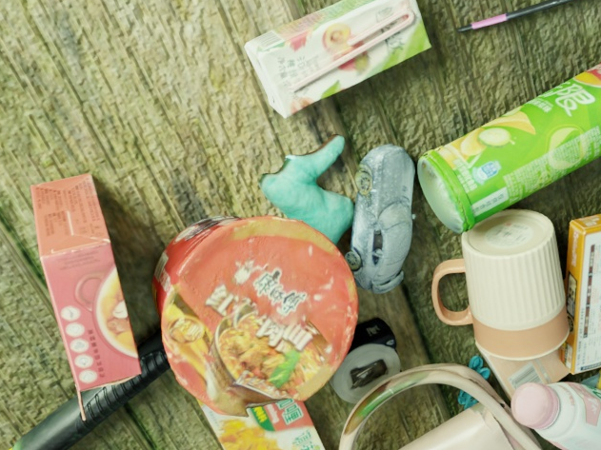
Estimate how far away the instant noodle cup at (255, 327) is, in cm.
62.8
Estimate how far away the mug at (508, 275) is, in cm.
75.7
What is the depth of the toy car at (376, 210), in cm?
69.2
